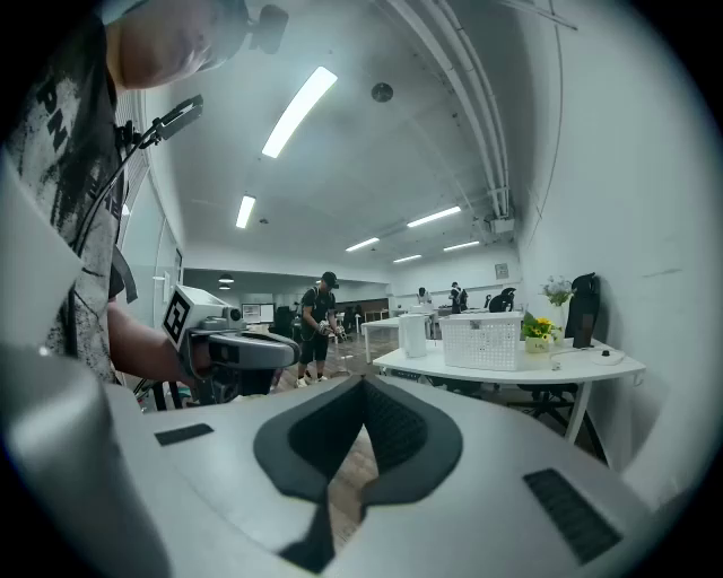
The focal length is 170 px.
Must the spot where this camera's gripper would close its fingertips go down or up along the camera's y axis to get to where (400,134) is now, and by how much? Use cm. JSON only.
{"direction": "up", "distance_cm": 255.5}

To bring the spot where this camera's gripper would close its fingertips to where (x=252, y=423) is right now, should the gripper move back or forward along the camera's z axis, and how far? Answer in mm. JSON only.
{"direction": "back", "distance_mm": 60}

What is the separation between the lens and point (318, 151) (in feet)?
8.060

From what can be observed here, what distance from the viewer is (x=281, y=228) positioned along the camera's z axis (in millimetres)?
4877

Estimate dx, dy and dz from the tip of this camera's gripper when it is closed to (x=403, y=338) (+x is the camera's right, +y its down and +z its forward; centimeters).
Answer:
(23.2, 21.5, 81.4)

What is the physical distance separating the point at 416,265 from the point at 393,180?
3810 millimetres

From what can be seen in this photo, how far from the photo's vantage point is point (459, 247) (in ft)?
18.414

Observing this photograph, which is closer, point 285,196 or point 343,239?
point 285,196

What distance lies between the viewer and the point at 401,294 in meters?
6.529

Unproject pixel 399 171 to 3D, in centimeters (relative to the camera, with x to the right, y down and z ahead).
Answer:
(72.6, -242.4, 302.3)

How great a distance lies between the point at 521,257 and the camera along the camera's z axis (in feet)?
14.730

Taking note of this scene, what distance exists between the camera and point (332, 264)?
617.6cm

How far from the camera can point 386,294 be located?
6532 mm

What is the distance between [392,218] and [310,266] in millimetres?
3105

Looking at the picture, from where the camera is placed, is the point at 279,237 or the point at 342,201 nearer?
the point at 342,201

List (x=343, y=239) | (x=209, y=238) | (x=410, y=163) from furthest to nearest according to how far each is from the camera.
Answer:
1. (x=343, y=239)
2. (x=209, y=238)
3. (x=410, y=163)

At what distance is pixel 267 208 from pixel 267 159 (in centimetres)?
172.2

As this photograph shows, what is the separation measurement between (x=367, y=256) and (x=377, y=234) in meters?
1.045

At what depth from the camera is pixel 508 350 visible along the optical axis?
51.1 cm

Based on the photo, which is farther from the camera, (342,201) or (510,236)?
(510,236)

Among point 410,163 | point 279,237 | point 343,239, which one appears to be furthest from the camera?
point 343,239

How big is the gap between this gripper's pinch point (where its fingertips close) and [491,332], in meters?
0.690

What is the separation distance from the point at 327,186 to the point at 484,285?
243.87 inches

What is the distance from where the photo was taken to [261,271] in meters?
4.527

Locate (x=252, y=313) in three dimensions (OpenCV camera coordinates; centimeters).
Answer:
(-262.0, 54.5, 360.8)

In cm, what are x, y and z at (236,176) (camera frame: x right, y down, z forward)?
(-255.7, -229.4, 259.8)

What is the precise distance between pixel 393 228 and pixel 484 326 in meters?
5.334
